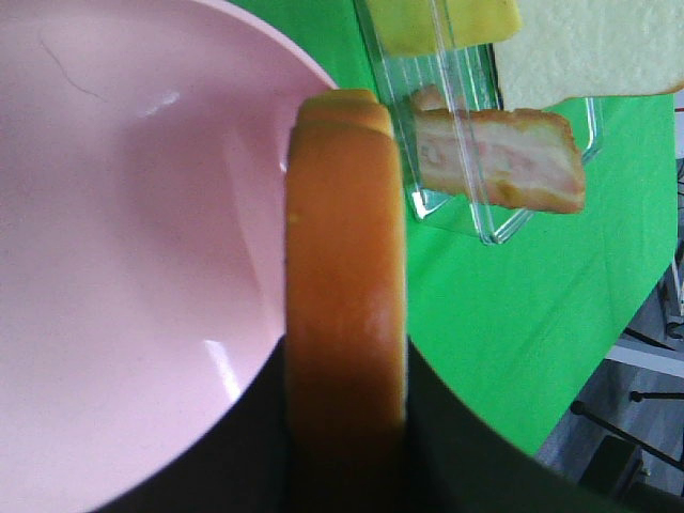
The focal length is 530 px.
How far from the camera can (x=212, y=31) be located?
16.5 centimetres

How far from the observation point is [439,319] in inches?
12.10

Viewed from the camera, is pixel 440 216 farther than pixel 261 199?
Yes

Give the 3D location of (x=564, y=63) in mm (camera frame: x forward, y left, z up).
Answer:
(290, -123, 92)

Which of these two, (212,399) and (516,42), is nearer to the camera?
(212,399)

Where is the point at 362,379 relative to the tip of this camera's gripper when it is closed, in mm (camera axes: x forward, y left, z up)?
(-47, -3, 11)

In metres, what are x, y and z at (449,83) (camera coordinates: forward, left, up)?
(0.221, -0.046, 0.062)

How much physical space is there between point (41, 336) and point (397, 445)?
130 millimetres

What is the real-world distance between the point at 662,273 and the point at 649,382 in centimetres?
279.9

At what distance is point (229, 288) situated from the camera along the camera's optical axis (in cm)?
20.4

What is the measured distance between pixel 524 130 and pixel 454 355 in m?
0.162

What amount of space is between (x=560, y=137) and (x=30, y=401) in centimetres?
19.6

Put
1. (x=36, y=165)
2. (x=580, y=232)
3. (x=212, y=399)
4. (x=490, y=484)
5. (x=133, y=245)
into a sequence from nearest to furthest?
(x=490, y=484) → (x=36, y=165) → (x=133, y=245) → (x=212, y=399) → (x=580, y=232)

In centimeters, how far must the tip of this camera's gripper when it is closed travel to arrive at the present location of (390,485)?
4.6

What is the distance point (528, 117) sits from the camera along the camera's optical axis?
0.202 metres

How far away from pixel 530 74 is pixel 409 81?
9.7 cm

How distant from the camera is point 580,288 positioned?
43.8 centimetres

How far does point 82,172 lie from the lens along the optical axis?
0.539ft

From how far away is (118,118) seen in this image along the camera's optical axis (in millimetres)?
169

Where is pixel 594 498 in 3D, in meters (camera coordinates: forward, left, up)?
(0.061, -0.029, -0.030)

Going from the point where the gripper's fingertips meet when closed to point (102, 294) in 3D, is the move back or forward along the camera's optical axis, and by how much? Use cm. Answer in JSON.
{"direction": "forward", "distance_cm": 5.1}

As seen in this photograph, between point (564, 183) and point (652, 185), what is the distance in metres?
0.403

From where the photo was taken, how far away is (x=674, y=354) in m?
1.702

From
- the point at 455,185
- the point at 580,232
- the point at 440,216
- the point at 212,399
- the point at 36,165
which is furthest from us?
the point at 580,232

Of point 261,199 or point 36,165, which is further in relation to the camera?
point 261,199

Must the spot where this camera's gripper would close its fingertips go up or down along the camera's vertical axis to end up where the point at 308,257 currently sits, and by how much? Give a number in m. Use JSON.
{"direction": "up", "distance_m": 0.028}

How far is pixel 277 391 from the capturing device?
0.296 ft
